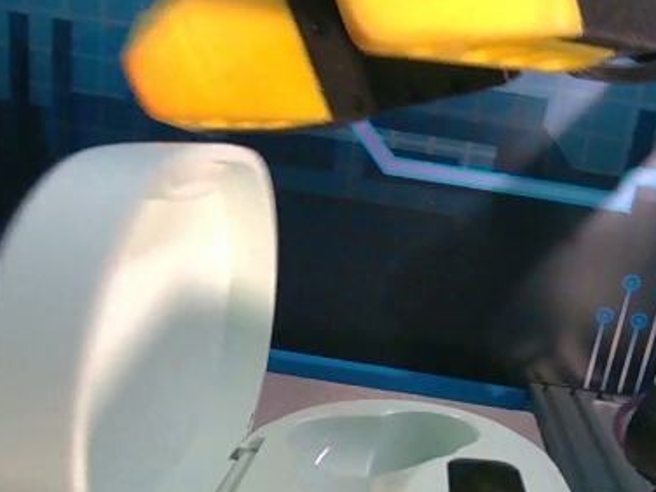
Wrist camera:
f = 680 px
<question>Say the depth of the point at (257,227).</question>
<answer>It's about 9.0 centimetres away.</answer>
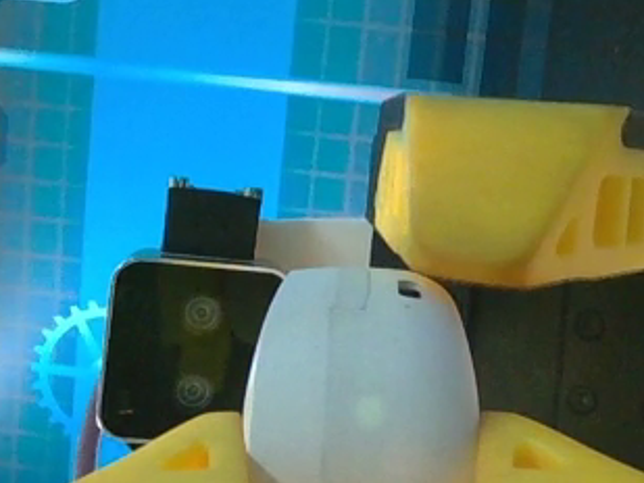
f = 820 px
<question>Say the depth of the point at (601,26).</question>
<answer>It's about 73.6 centimetres away.</answer>
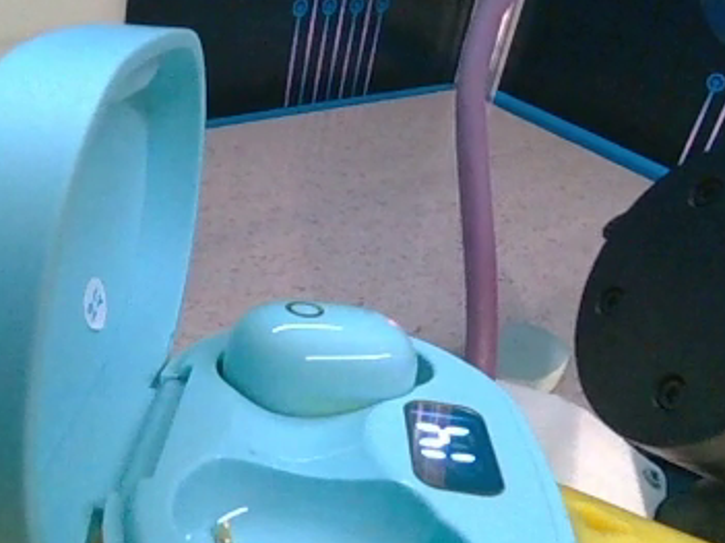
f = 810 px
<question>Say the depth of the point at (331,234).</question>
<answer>It's about 55.1 centimetres away.</answer>
